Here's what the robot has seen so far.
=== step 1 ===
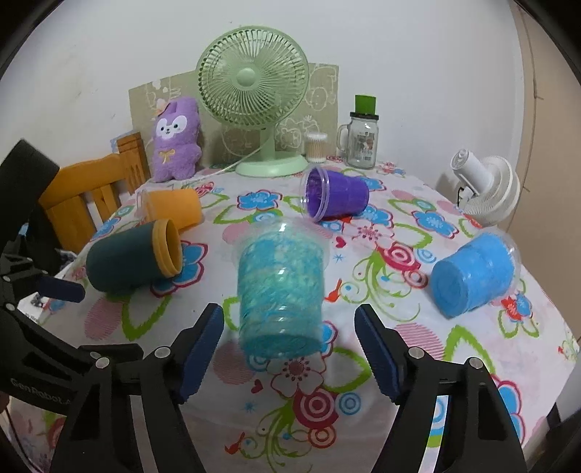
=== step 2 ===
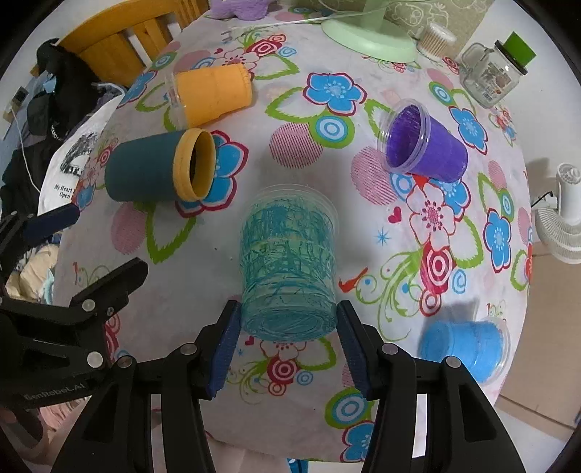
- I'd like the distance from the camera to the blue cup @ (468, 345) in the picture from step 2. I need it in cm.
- Along the camera's viewing axis, the blue cup @ (468, 345) in the picture from step 2 is 13.5 centimetres out.
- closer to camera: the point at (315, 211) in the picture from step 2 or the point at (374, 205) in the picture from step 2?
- Measured from the camera, the closer of the point at (315, 211) in the picture from step 2 and the point at (374, 205) in the picture from step 2 is the point at (315, 211) in the picture from step 2.
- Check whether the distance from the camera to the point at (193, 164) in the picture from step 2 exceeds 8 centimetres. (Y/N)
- Y
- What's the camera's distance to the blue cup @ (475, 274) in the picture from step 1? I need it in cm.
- Looking through the camera, the blue cup @ (475, 274) in the picture from step 1 is about 13.6 centimetres away.
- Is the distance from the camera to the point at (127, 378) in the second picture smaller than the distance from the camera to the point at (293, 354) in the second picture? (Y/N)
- Y
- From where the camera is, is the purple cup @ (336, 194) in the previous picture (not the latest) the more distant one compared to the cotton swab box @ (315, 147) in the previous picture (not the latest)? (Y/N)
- N
